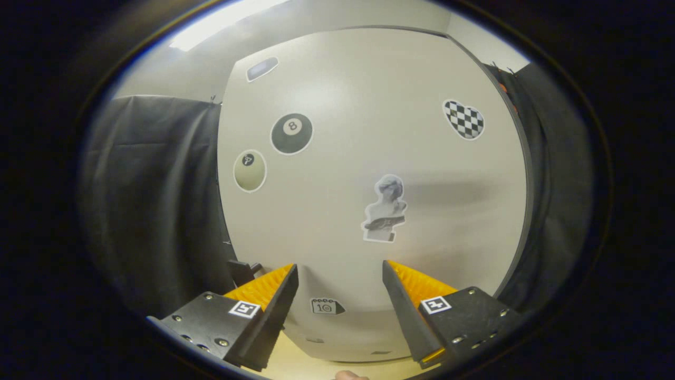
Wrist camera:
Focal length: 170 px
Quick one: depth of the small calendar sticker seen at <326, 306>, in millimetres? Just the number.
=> 163
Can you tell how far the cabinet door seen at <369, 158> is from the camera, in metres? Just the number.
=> 0.141
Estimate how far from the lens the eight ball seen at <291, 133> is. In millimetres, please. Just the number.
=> 150
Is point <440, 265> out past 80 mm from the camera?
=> Yes.
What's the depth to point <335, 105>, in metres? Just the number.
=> 0.140
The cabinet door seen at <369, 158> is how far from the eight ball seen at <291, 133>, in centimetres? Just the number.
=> 7.8
